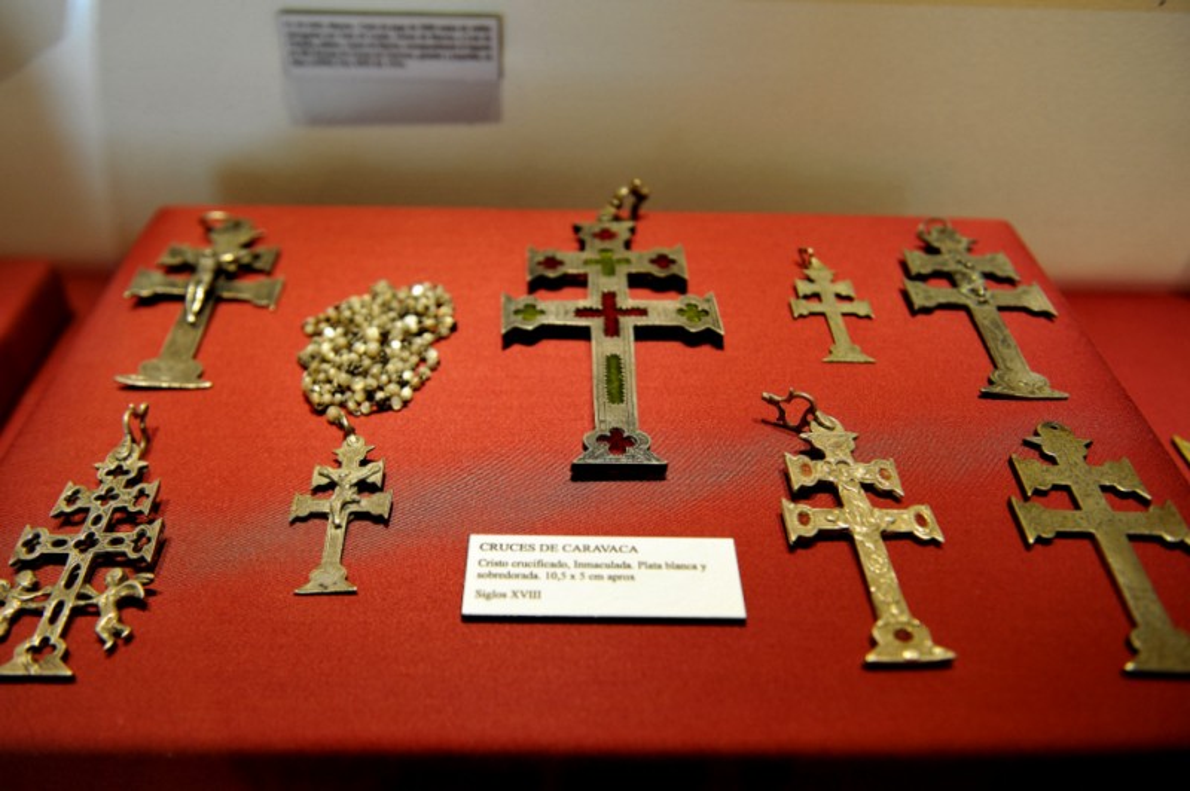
Edge to edge, how wide is the double-barred cross at column 864, row 536 (cm)? Round it. 4 centimetres
Measure how far the white label card at column 603, row 579 and the pile of silver beads at column 374, row 348 are from each other. In cm, please. Round it. 12 centimetres
Need to know how long the suspension loop on cross at column 805, row 414 is before moving on. In cm, please. Round it. 3 centimetres
Wider than 3.1 centimetres? I mean the suspension loop on cross at column 805, row 414. (Y/N) N
how long is the white label card at column 603, row 579
In cm, please. Round it. 8 centimetres
What's the end-to-end length of the pile of silver beads (cm)? Round it. 6 centimetres
